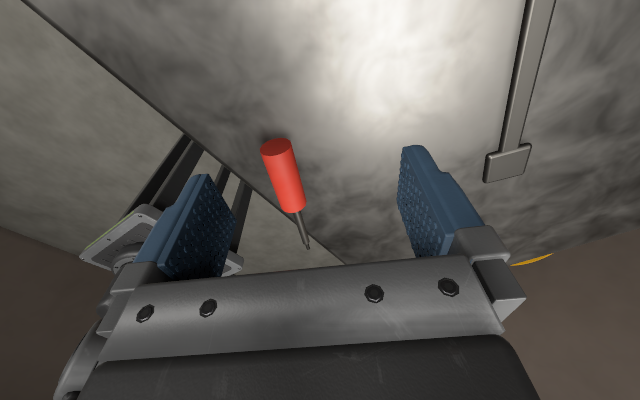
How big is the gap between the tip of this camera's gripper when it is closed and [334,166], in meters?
0.185

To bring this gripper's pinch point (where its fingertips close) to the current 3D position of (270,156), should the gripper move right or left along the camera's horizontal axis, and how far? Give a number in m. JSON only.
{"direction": "left", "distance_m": 0.046}

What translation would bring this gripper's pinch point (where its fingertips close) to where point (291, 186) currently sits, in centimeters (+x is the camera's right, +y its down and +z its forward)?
(-2.8, -1.0, 15.8)

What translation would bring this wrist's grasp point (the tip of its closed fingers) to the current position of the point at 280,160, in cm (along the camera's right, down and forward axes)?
(-3.6, -3.6, 12.9)

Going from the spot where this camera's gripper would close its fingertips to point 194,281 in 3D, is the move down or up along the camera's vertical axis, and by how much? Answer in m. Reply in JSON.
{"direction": "down", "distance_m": 0.030}

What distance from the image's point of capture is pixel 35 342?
159.8cm

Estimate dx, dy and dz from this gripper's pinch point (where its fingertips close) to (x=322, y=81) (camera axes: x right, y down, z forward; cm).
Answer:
(0.8, -11.0, 10.7)

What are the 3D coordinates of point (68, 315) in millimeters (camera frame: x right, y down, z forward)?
(-1835, 843, 1775)

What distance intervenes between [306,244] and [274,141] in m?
0.181

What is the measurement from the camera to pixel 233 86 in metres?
0.239

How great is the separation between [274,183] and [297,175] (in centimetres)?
2.9

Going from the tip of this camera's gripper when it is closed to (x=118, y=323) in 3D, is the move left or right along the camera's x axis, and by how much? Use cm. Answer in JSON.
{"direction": "left", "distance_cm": 4.7}

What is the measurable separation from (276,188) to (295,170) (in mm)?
33

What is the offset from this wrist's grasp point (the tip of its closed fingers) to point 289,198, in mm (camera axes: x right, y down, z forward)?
(-32, 4, 169)

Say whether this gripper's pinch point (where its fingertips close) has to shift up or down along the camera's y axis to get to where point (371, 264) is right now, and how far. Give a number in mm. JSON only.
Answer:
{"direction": "down", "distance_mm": 24}

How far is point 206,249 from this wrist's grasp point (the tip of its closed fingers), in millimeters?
58

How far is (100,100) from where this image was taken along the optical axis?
43.64 inches

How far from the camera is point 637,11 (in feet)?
0.676

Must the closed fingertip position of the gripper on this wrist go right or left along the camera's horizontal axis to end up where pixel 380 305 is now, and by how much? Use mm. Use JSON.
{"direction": "right", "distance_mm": 20}

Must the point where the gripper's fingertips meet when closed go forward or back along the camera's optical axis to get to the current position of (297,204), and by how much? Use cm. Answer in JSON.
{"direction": "forward", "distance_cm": 18.0}
